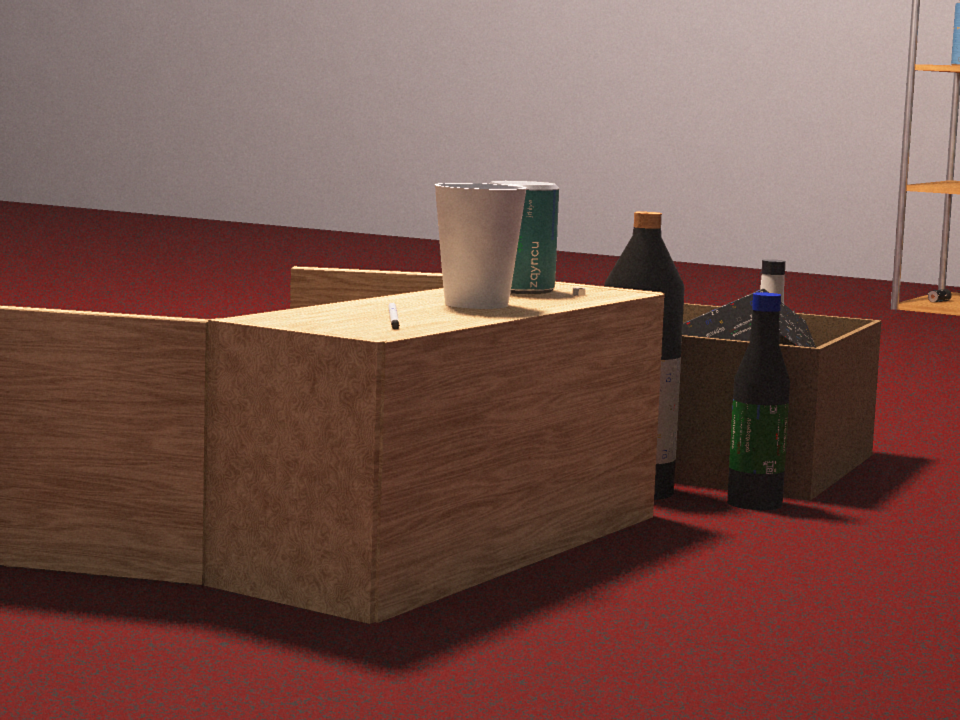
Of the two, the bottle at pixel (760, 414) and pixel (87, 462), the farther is the bottle at pixel (760, 414).
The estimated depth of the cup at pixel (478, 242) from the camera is 174 centimeters.
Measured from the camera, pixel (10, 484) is 167 centimeters away.
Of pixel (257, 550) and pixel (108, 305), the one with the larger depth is pixel (108, 305).
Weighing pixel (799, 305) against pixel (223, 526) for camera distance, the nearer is pixel (223, 526).
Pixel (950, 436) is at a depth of 249 centimeters.
